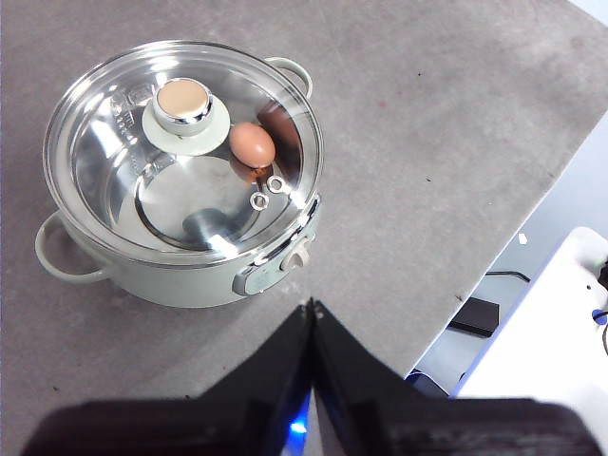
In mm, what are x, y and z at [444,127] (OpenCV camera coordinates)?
(191, -145, 621)

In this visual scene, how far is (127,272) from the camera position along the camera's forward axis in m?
0.373

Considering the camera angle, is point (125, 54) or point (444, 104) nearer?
point (125, 54)

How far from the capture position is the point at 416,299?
1.661 ft

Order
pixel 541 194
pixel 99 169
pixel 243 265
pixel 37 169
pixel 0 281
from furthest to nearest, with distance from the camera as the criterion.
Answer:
1. pixel 541 194
2. pixel 37 169
3. pixel 0 281
4. pixel 99 169
5. pixel 243 265

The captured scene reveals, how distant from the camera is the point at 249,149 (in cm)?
44.4

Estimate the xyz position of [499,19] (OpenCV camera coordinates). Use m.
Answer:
(0.320, -0.355, 0.736)

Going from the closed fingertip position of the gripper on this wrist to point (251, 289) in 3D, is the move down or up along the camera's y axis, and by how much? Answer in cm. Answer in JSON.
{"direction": "down", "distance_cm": 3.2}

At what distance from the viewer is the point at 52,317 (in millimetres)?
447

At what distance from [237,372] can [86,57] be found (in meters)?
0.622

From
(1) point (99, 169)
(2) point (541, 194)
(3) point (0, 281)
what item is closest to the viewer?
(1) point (99, 169)

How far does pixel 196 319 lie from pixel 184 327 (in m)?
0.014

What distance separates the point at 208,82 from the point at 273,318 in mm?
258

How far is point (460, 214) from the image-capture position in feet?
1.850

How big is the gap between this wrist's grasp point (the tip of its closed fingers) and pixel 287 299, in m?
0.360

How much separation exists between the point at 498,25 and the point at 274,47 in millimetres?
390

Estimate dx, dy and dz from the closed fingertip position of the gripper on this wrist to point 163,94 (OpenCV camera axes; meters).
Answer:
(-0.116, -0.133, 0.210)

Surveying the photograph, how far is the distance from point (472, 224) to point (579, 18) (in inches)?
19.85

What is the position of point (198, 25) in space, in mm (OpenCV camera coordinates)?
(-163, -295, 629)

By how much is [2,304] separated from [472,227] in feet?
1.787

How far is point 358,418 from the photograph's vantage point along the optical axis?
6.8cm

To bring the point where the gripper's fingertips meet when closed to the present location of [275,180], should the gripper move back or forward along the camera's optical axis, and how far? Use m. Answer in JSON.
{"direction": "forward", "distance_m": 0.253}

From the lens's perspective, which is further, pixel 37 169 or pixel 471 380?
pixel 37 169

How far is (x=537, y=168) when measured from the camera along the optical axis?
2.009 feet

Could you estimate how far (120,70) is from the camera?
1.353ft

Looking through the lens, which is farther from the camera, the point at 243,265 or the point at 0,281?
the point at 0,281

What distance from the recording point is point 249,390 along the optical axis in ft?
0.265
